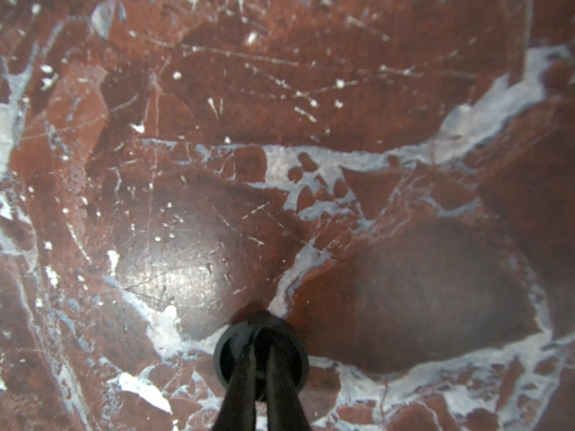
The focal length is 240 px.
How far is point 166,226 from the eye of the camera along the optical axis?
0.09m

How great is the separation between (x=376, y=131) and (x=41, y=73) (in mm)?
114

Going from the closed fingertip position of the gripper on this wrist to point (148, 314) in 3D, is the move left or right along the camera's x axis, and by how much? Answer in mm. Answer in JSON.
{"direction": "left", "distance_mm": 46}

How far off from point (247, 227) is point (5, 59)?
3.88 inches

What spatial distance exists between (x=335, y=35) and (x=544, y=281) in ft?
0.34

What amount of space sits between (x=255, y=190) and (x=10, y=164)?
93 millimetres

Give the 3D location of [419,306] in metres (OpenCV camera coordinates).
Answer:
(0.047, 0.031, 0.094)

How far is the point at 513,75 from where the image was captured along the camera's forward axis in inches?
3.10

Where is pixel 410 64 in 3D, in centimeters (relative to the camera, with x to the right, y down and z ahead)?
(3.6, -4.2, 7.7)

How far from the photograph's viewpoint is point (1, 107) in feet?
0.25

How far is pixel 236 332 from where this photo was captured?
9.1cm

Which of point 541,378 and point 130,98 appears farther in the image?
point 541,378

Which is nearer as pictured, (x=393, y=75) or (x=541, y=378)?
(x=393, y=75)

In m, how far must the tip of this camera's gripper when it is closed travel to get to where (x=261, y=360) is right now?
0.002

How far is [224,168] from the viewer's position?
0.269 ft

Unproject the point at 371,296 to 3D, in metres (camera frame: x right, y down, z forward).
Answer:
(0.030, 0.028, 0.093)

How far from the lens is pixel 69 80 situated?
7.4 cm

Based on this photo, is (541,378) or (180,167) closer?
(180,167)

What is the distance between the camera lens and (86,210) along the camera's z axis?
0.08 metres

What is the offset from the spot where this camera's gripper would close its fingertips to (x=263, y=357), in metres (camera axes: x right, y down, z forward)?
(0.001, 0.001, 0.001)

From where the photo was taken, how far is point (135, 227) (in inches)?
3.36

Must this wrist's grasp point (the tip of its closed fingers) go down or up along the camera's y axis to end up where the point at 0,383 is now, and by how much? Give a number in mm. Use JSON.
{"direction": "down", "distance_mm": 25}

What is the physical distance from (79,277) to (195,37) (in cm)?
9.6

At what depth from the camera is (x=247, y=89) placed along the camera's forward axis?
0.252ft

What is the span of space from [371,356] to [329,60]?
99 mm
